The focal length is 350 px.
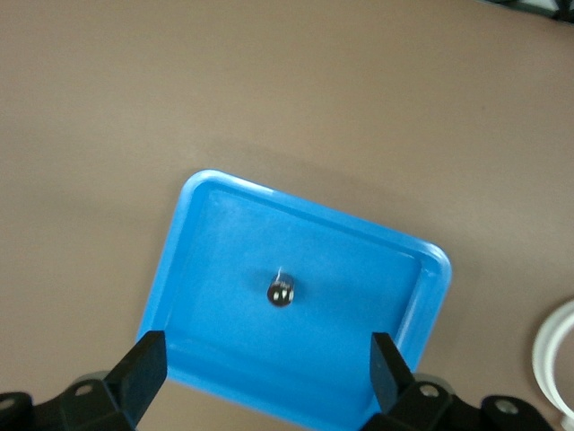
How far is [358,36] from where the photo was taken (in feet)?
1.361

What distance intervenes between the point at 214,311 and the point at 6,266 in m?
0.281

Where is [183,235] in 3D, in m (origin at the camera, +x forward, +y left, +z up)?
(0.418, 0.128, -0.020)

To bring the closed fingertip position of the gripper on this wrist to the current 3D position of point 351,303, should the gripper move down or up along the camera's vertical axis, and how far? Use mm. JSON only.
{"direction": "down", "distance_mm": 45}

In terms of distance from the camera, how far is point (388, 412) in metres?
0.090

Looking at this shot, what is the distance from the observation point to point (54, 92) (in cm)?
43.2

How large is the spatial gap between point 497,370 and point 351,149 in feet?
1.110

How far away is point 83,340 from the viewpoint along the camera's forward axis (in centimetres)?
45.7

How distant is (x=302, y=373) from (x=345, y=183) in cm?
25.0

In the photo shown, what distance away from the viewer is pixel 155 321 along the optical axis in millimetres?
431

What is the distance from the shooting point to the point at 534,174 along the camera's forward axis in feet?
1.379

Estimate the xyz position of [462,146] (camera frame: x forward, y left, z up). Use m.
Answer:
(0.421, -0.210, 0.088)

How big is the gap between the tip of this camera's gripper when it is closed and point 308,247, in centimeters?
27.5

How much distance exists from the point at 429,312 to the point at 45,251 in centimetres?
49.1

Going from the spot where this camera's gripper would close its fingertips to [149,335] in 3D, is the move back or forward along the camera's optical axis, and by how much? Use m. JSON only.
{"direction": "back", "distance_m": 0.022}

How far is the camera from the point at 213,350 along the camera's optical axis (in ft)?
1.483

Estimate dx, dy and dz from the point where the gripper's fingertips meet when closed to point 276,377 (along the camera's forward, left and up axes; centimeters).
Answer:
(28.7, 0.7, -14.4)

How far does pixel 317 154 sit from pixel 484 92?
0.705ft

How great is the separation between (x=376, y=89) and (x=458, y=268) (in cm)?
24.3

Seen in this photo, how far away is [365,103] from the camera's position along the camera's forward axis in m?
0.421

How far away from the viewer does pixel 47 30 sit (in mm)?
426

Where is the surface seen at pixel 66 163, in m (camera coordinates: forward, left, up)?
(0.439, 0.284, 0.071)
